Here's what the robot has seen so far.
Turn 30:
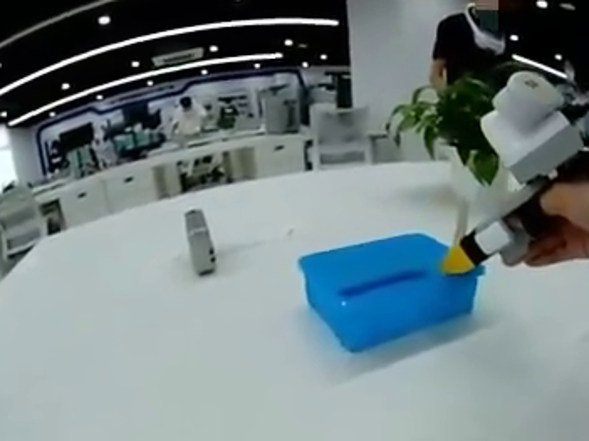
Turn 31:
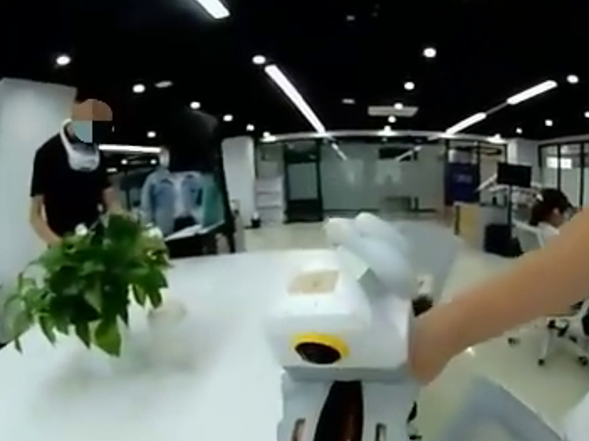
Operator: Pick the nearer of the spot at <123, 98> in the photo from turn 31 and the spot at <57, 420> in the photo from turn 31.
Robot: From the camera's viewpoint, the closer of the spot at <123, 98> in the photo from turn 31 and the spot at <57, 420> in the photo from turn 31 is the spot at <57, 420> in the photo from turn 31.
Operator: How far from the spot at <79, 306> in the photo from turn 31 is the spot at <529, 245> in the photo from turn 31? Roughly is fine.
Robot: The 3D distance between the spot at <529, 245> in the photo from turn 31 and the spot at <79, 306> in the photo from turn 31 comes to 207 cm.
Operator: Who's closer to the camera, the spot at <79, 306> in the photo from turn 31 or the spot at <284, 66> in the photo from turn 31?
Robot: Looking at the spot at <79, 306> in the photo from turn 31 and the spot at <284, 66> in the photo from turn 31, what sits nearer the lens is the spot at <79, 306> in the photo from turn 31.
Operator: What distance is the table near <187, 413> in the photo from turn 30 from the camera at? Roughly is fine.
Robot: The distance from the camera to the table near <187, 413> in the photo from turn 30 is 25 cm.
